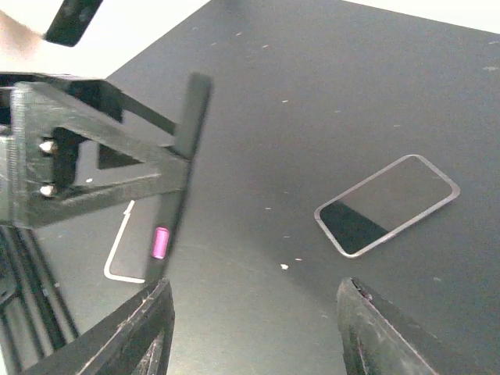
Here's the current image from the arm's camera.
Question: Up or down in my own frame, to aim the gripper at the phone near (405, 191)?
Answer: Down.

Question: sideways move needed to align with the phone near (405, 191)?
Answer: Right by 17.5cm.

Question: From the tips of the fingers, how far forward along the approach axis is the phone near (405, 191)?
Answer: ~24.6cm.

